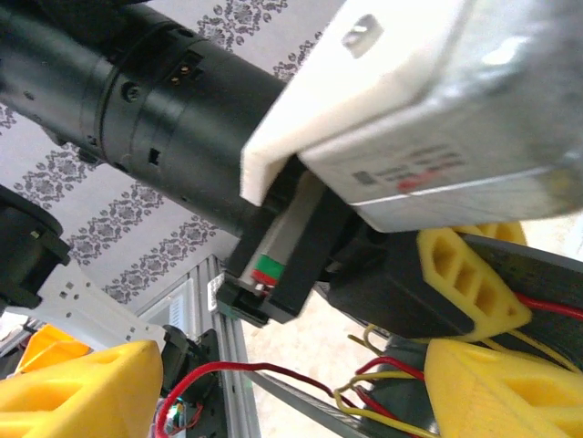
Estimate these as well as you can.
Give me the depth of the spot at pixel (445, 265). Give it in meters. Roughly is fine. about 0.11 meters
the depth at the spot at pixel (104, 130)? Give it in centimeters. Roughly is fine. about 11 centimeters
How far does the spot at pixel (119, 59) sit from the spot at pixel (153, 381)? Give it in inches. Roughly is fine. about 4 inches
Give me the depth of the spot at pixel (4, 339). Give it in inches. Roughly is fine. about 48 inches
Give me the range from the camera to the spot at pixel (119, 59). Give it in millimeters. about 107 millimeters
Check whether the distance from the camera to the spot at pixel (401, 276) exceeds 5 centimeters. yes
